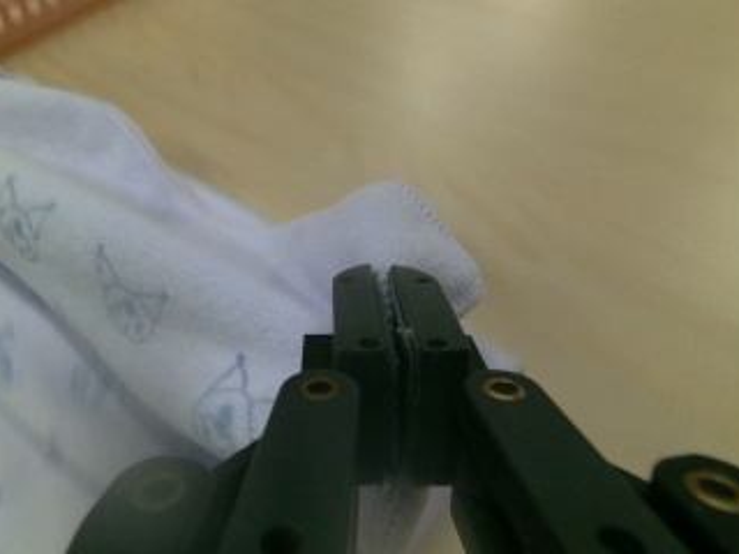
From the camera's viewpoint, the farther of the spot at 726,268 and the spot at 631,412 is the spot at 726,268.
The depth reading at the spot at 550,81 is 29.0cm.
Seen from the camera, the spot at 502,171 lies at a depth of 25.2cm.
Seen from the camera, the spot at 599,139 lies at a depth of 26.0cm.
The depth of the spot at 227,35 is 35.2cm.
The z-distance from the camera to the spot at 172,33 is 36.2cm.
